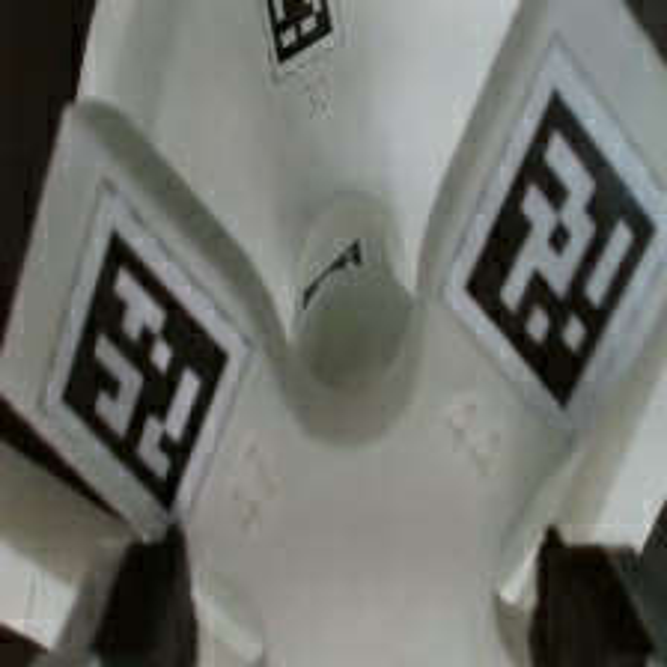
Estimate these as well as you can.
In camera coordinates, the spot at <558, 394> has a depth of 7.2 cm.
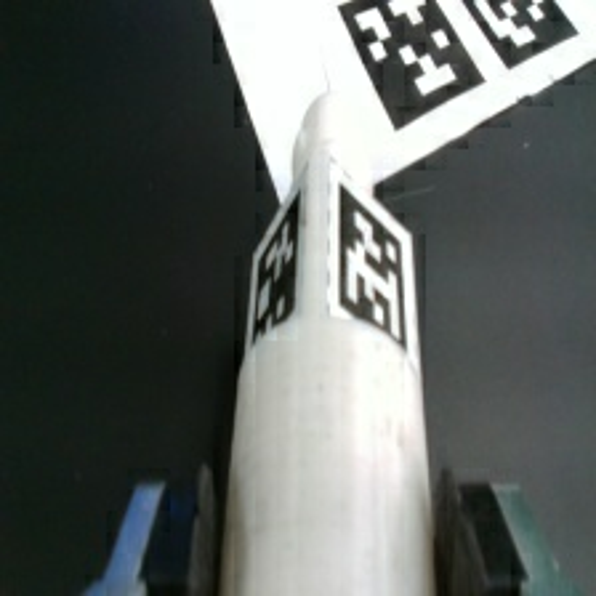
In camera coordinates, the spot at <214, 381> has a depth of 12.1 cm.
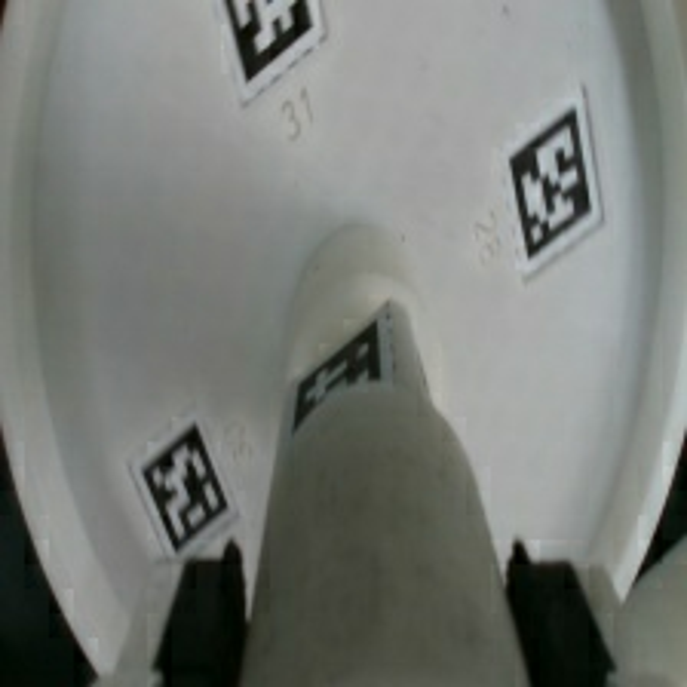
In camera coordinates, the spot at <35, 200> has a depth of 13.2 cm.
